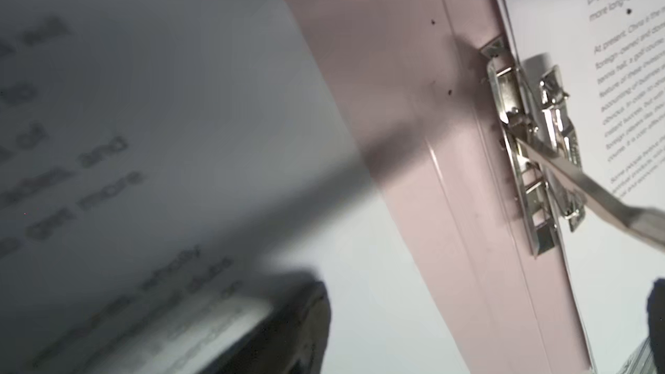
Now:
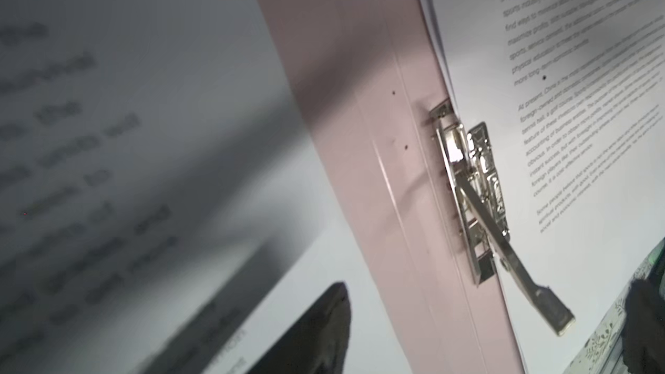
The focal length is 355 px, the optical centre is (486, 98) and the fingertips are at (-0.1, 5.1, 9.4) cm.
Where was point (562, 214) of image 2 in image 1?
[639, 183]
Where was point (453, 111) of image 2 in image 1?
[509, 50]
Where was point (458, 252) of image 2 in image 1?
[513, 219]
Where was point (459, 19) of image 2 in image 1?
out of view
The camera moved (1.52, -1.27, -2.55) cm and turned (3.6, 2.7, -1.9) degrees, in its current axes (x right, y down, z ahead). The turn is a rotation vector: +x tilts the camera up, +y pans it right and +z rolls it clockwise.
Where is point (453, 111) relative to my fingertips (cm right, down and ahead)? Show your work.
In image 1: (509, 50)
Lens distortion: small
Corrected for the turn = (509, 50) rotated by (-3.6, -2.7, 1.9) degrees = (493, 73)
Disparity in x = 493 - 453 = 40 px
Pixels from centre = 493 - 486 = 7 px
Depth = (focal length × move right - pixels from centre × move ahead) / disparity = (355 × 1.52 - 7 × (-2.55)) / 40 = (539.6 - (-17.85)) / 40 = 557.45 / 40 = 13.9 cm
Right of the camera = (x - centre x) × depth / focal length = (453 - 486) × 13.9 / 355 = -1.3 cm
Down from the camera = (y - centre y) × depth / focal length = (111 - 98) × 13.9 / 355 = 0.5 cm
From the fingertips = (right, down, depth) - fingertips = (-1.3, 0.5, 13.9) - (-0.1, 5.1, 9.4) = (-1.2, -4.6, 4.5) cm
Would the fingertips close on that exact spot? no
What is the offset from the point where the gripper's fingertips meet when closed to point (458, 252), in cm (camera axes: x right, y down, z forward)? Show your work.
In image 1: (513, 219)
Lens distortion: small
Corrected for the turn = (513, 219) rotated by (-3.6, -2.7, 1.9) degrees = (492, 245)
Disparity in x = 492 - 458 = 34 px
Pixels from centre = 492 - 486 = 6 px
Depth = (focal length × move right - pixels from centre × move ahead) / disparity = (355 × 1.52 - 6 × (-2.55)) / 34 = (539.6 - (-15.3)) / 34 = 554.9 / 34 = 16.3 cm
Right of the camera ≈ -1.3 cm
Down from the camera ≈ 6.6 cm
From the fingertips = (right, down, depth) - fingertips = (-1.3, 6.6, 16.3) - (-0.1, 5.1, 9.4) = (-1.2, 1.5, 6.9) cm
Would the fingertips close on that exact spot? no
